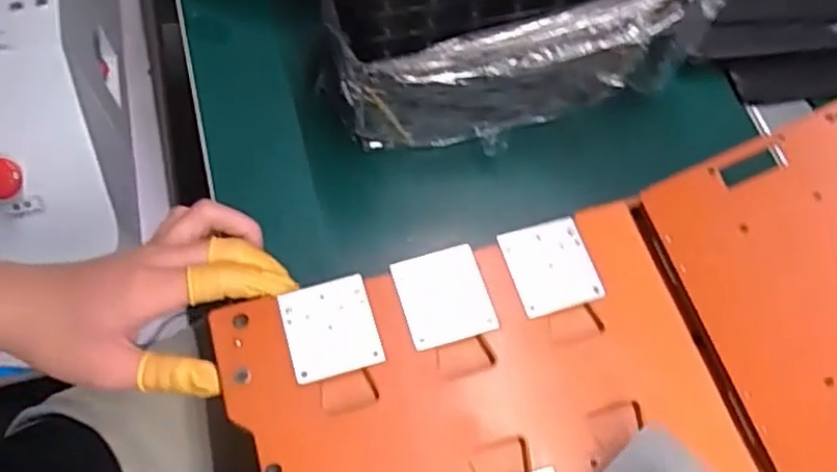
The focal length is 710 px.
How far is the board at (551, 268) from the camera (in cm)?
37.2
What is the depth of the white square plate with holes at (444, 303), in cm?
36.3
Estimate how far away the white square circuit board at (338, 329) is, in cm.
35.3
